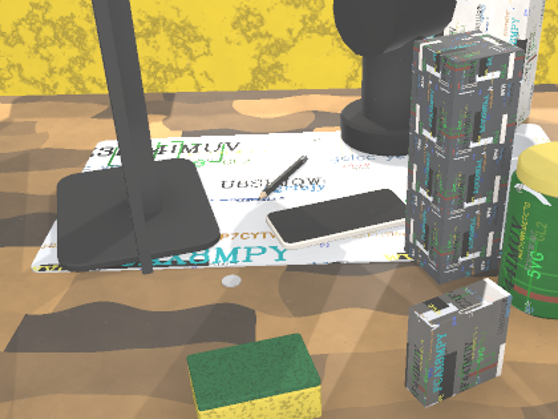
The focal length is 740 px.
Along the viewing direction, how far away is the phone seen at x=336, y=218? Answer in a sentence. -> The camera is 31.6 in from the phone seen at x=336, y=218.
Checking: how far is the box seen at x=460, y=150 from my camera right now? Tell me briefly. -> Estimated at 25.0 in.
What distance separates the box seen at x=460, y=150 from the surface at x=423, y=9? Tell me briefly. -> Close to 12.0 in.
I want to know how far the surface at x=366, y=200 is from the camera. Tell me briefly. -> 32.9 in, roughly.
